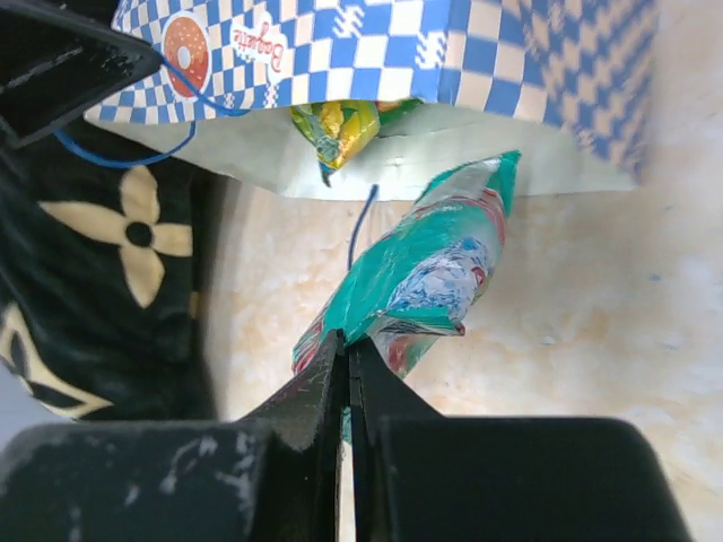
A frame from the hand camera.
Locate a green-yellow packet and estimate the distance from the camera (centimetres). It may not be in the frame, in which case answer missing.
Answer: (334, 128), 31.6cm
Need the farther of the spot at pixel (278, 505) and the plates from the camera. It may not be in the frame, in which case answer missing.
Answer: missing
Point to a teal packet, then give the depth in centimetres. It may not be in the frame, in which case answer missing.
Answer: (429, 264), 13.5cm
